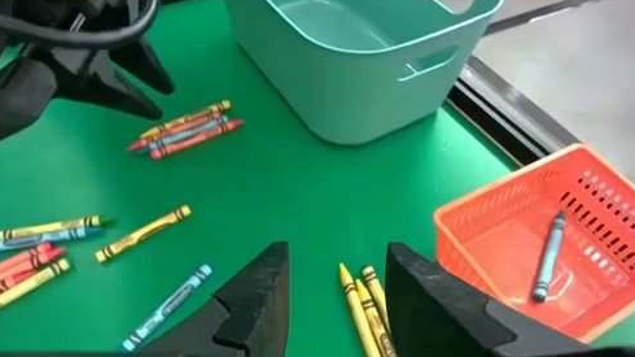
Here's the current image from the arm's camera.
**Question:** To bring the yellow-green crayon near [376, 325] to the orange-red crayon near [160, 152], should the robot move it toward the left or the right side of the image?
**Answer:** left

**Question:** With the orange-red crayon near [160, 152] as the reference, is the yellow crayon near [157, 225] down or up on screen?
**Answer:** down

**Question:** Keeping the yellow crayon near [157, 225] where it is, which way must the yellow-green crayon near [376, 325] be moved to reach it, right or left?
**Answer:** left

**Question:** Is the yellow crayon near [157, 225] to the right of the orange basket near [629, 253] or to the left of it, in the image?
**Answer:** left

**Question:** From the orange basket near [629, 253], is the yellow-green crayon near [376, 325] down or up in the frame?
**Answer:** down

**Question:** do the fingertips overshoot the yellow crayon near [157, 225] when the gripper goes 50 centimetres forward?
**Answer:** yes

